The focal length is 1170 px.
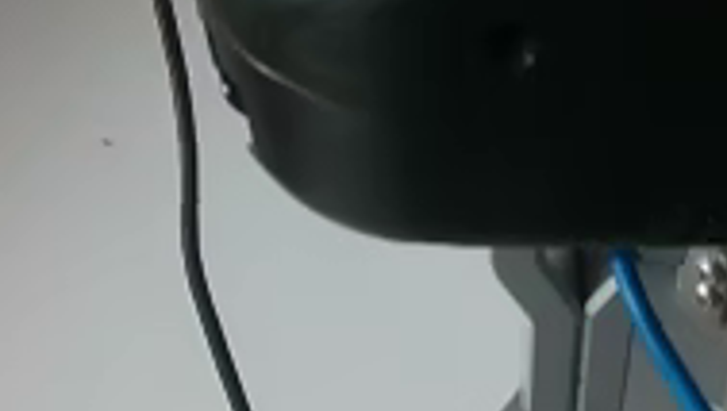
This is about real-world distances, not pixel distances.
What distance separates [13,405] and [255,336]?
0.811ft

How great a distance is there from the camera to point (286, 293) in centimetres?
121.2

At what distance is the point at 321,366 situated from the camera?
44.94 inches

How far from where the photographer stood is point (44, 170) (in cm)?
141.9

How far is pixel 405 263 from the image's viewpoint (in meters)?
1.226

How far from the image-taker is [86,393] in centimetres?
118.3

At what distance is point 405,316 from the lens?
3.836 feet

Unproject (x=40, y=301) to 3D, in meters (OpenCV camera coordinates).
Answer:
(-0.340, 0.104, 1.279)

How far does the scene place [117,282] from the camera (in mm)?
1279

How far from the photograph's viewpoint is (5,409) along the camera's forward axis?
118.6cm

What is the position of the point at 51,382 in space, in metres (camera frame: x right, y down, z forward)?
(-0.311, 0.179, 1.202)

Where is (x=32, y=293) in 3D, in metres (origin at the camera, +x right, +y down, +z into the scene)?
(-0.350, 0.096, 1.289)

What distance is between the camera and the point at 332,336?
1.165 metres
